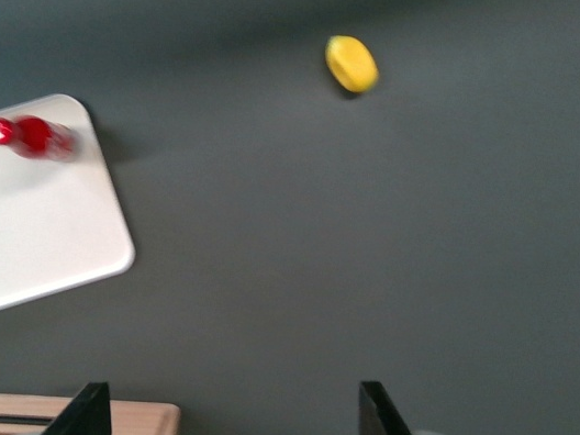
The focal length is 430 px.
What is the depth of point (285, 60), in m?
0.61
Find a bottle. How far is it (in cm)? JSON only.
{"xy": [35, 138], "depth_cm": 50.1}
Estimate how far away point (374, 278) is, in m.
0.67
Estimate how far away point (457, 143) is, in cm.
65.3
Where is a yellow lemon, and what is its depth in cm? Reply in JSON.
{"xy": [350, 62], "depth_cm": 58.4}
